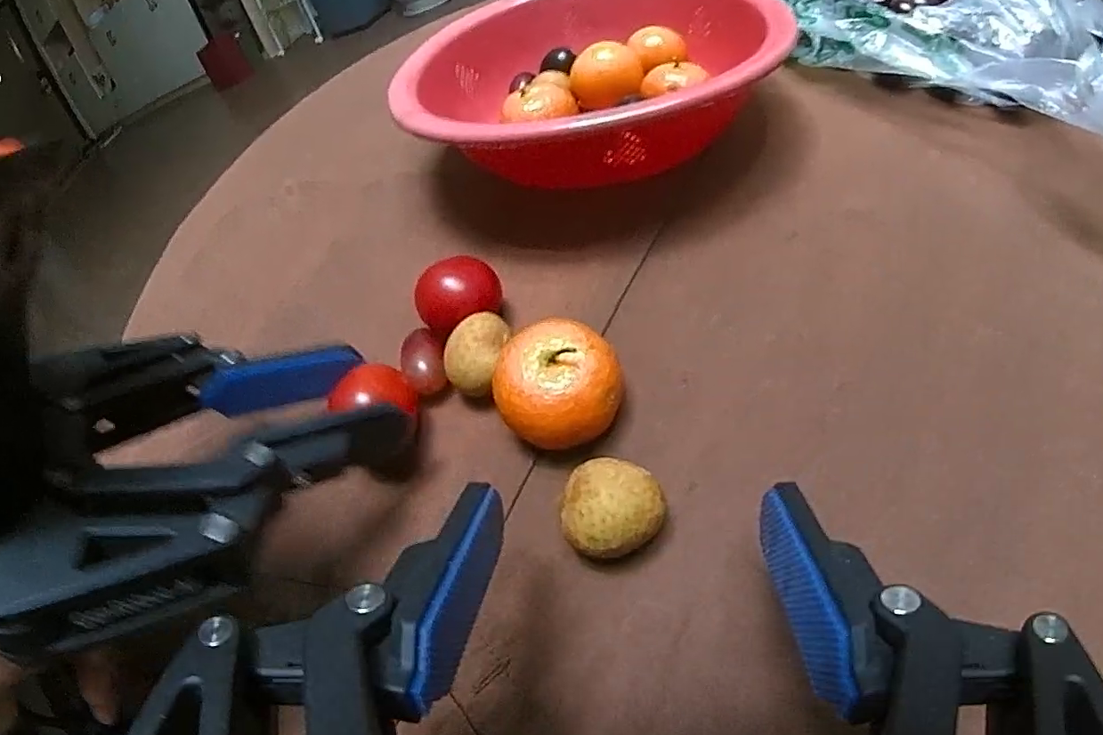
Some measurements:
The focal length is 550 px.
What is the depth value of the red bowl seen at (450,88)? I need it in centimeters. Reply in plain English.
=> Seen from the camera, the red bowl seen at (450,88) lies at a depth of 25 cm.
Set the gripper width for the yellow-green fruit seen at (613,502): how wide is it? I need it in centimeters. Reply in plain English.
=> The real-world width of the yellow-green fruit seen at (613,502) is close to 3 cm.
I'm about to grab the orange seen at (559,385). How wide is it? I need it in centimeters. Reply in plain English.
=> The orange seen at (559,385) is roughly 4 cm across.
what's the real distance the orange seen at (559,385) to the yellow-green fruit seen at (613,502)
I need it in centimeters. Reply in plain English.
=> distance from the orange seen at (559,385) to the yellow-green fruit seen at (613,502) is roughly 4 cm
